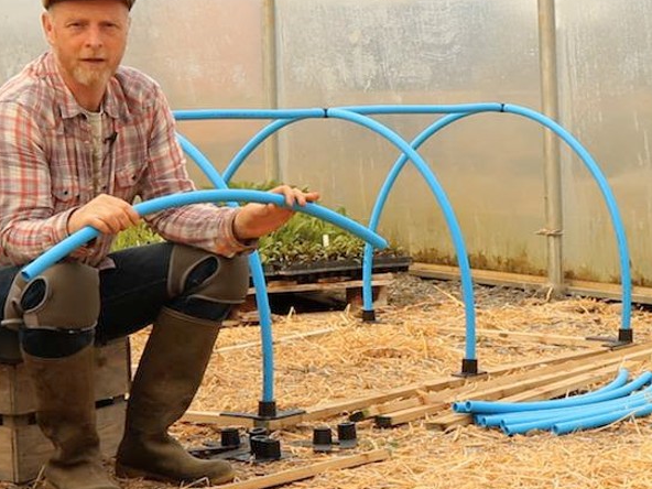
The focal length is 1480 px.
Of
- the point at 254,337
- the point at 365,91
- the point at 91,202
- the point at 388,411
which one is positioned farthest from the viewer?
the point at 365,91

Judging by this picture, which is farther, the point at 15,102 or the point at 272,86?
the point at 272,86

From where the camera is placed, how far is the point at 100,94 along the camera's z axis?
12.3 feet

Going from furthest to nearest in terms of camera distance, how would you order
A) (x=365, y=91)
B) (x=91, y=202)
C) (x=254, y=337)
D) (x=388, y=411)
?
(x=365, y=91) → (x=254, y=337) → (x=388, y=411) → (x=91, y=202)

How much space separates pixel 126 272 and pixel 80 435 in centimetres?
44

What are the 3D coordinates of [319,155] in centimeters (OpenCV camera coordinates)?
(-4, -55, 915)

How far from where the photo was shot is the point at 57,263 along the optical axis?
137 inches

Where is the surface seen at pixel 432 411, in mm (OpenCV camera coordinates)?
(351, 551, 4898)

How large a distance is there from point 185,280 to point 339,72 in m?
5.28

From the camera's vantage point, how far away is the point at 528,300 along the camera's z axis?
25.3ft

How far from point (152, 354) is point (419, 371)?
82.3 inches

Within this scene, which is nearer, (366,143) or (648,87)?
(648,87)

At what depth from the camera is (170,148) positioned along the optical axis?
156 inches

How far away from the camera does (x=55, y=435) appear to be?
12.1ft

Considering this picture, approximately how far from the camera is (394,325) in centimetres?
694

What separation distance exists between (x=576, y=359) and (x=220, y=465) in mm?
2344

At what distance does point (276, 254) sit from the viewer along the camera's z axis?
7.20 m

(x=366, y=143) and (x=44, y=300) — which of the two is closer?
(x=44, y=300)

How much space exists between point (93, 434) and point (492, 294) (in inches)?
177

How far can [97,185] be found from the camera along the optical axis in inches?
149

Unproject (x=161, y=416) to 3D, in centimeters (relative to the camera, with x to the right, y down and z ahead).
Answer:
(-43, 45, 390)

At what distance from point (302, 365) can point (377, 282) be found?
5.01ft

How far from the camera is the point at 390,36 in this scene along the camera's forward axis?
8.62m
